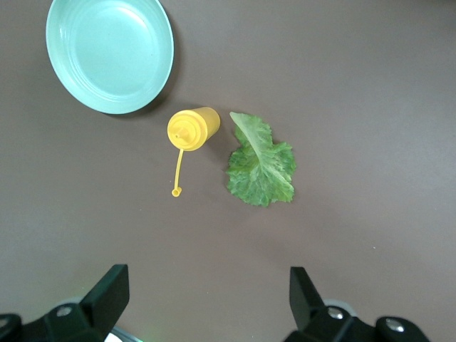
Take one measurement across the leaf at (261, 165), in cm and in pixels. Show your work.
True size ~ 13.9 cm
Opposite edges: (259, 204), (264, 122)
Apparent size = sqrt((264 - 259)**2 + (204 - 122)**2) = 82 px
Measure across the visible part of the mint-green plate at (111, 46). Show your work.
True size ~ 19.5 cm
Opposite edges: (49, 57), (172, 57)
Apparent size = 172 - 49 = 123 px
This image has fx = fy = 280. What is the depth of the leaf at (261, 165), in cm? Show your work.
Distance from the camera = focal length * true size / apparent size = 280 * 13.9 / 82 = 47.5 cm
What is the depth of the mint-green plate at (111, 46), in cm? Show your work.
Distance from the camera = focal length * true size / apparent size = 280 * 19.5 / 123 = 44.4 cm
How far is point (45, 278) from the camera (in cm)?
57.4
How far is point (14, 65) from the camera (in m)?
0.46
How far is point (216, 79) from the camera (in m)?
0.43
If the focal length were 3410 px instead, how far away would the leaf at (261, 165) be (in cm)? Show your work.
Distance from the camera = focal length * true size / apparent size = 3410 * 13.9 / 82 = 578.0 cm
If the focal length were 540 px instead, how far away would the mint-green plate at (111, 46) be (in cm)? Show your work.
Distance from the camera = focal length * true size / apparent size = 540 * 19.5 / 123 = 85.6 cm
